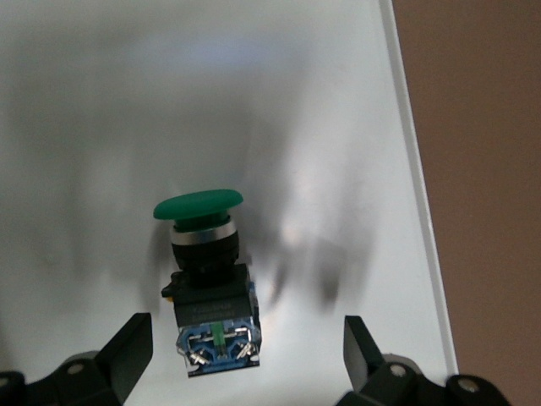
Please verify whether the lens is less than 100mm from the spot at pixel (114,225).
=> No.
Please verify whether the lens is less than 110mm from the spot at pixel (486,353).
=> No.
Please verify whether the lens is less than 93mm from the spot at pixel (15,223).
=> No.
Please verify whether the lens is less than 270mm from the spot at pixel (140,28).
=> Yes.
